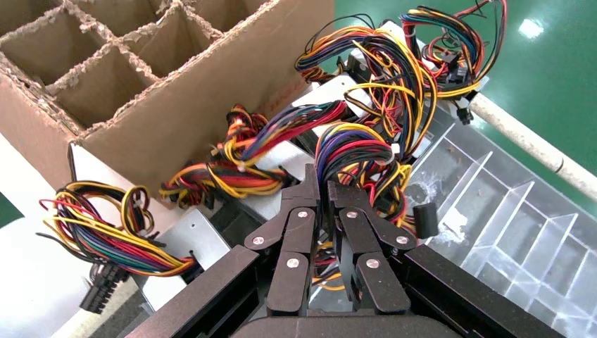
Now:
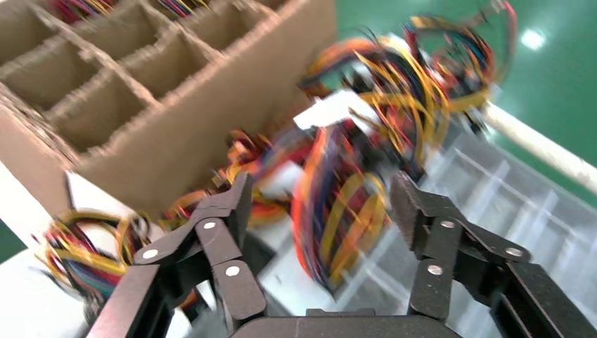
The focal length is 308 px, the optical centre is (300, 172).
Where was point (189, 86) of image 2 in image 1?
[188, 63]
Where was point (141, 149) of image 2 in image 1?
[141, 124]
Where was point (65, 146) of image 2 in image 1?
[67, 118]
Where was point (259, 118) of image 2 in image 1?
[256, 98]
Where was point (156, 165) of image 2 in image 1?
[155, 139]
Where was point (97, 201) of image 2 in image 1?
[98, 173]
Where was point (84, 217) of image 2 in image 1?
[88, 187]
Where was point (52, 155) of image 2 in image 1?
[55, 127]
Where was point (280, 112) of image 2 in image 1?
[276, 91]
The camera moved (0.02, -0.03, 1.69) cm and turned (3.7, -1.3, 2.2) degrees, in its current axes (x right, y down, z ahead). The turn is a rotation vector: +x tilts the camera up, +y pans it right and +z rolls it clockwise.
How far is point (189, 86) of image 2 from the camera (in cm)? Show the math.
Match in image 1: (188, 63)
Lens distortion: small
With the camera's turn undone = (188, 63) rotated by (-3.7, 1.3, -2.2) degrees = (194, 90)
Parallax in x = 194 - 189 = 5 px, too small to triangulate
Depth by eye ≈ 31.8 cm
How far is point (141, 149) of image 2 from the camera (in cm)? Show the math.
Match in image 1: (141, 124)
Lens distortion: small
With the camera's turn undone = (141, 124) rotated by (-3.7, 1.3, -2.2) degrees = (150, 150)
Parallax in x = 150 - 141 = 9 px, too small to triangulate
Depth by eye ≈ 30.9 cm
